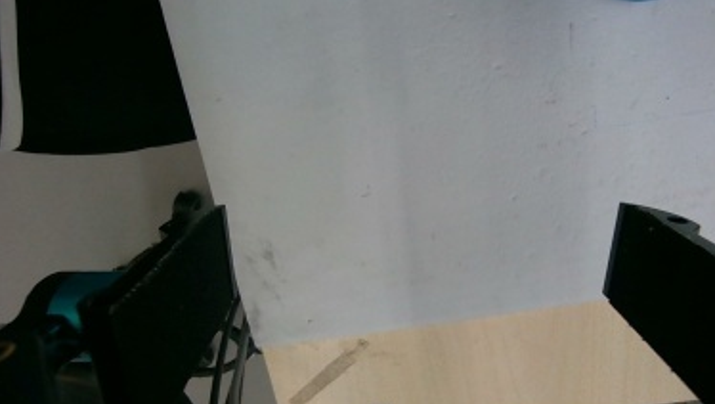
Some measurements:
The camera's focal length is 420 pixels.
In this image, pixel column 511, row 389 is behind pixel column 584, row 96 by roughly 8.5 centimetres.
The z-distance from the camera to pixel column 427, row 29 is 24.4 centimetres.
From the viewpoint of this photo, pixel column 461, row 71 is 25.0 centimetres away.
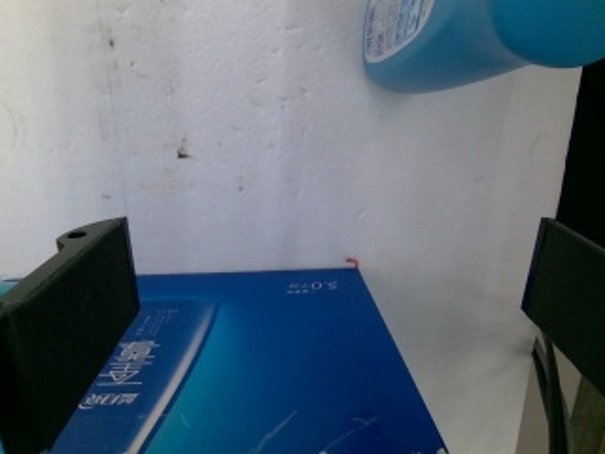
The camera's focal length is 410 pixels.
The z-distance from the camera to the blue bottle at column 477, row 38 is 12.0 centimetres.
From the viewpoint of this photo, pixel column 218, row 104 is 25.4 centimetres away.
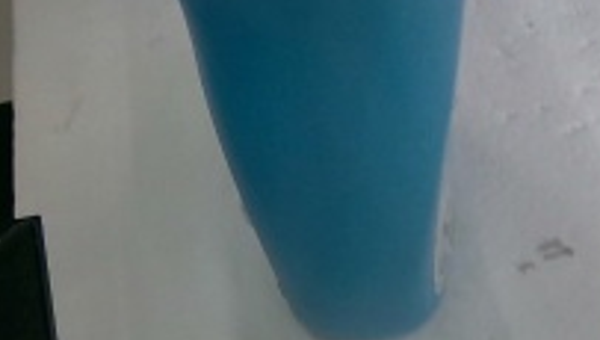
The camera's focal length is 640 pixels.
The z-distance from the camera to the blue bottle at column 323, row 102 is 10.3 centimetres.
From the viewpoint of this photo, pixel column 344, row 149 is 11.1 centimetres away.
